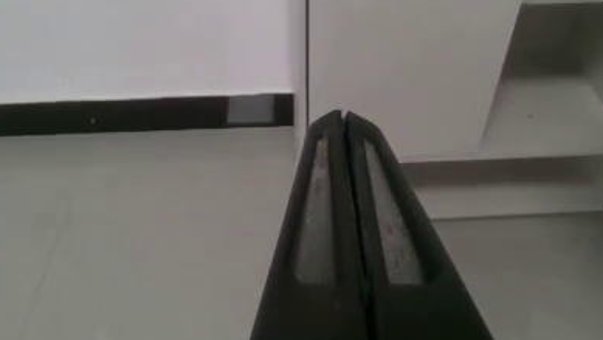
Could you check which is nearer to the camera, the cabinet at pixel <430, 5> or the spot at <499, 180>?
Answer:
It's the cabinet at pixel <430, 5>.
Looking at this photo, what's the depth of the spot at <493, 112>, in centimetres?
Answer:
85.9 centimetres.
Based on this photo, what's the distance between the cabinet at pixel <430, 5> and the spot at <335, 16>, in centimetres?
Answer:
Estimated: 11.7 centimetres.
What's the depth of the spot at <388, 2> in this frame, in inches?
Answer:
That's 23.9 inches.
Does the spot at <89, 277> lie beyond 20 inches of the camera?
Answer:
yes
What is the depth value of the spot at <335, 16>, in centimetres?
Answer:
It's 61.2 centimetres away.
